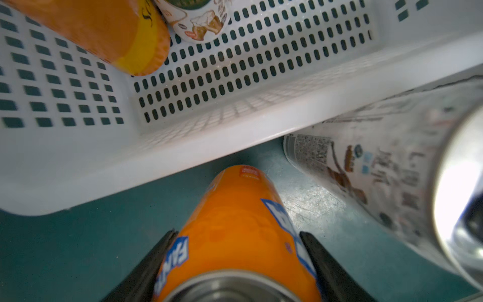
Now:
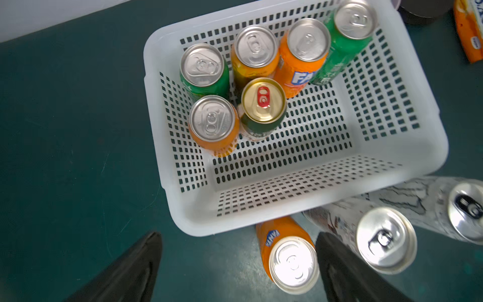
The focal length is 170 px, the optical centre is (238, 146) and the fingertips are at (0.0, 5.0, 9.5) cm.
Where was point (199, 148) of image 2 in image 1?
[97, 61]
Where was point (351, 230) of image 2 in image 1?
[405, 172]
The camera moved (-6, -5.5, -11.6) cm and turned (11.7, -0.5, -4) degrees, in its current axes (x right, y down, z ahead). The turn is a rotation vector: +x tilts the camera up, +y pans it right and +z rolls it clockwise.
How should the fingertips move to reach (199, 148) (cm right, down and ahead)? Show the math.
Match in image 1: (97, 61)
Lens distortion: small
With the camera's turn undone = (97, 61) rotated by (-11.7, 0.5, 4) degrees = (115, 93)
Disparity in x = 115 - 199 = -84 px
Pixels from centre = 115 - 238 = -123 px
Depth = (focal length * move right - pixels from centre * move ahead) / disparity = (170 * (-6) - (-123) * (-11.6)) / (-84) = (-1020 - 1426.8) / (-84) = -2446.8 / (-84) = 29.1 cm
Right of the camera = (x - centre x) * depth / focal length = (199 - 238) * 29.1 / 170 = -6.7 cm
Down from the camera = (y - centre y) * depth / focal length = (148 - 146) * 29.1 / 170 = 0.3 cm
Offset = (right, down, depth) - fingertips = (-6.7, 0.3, 29.1) - (0.0, 5.0, 9.5) = (-6.7, -4.7, 19.6) cm
Is that point where the fingertips would close? no
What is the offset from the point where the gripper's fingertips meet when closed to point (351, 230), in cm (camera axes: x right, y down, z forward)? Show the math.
Match in image 1: (405, 172)
Lens distortion: small
With the camera's turn undone = (405, 172) rotated by (-11.7, 0.5, 4) degrees = (415, 222)
Disparity in x = 415 - 351 = 64 px
Pixels from centre = 415 - 238 = 177 px
Depth = (focal length * move right - pixels from centre * move ahead) / disparity = (170 * (-6) - 177 * (-11.6)) / 64 = (-1020 - (-2053.2)) / 64 = 1033.2 / 64 = 16.1 cm
Right of the camera ≈ 10.7 cm
Down from the camera ≈ 7.5 cm
Offset = (right, down, depth) - fingertips = (10.7, 7.5, 16.1) - (0.0, 5.0, 9.5) = (10.7, 2.5, 6.6) cm
Is that point where the fingertips would close? no
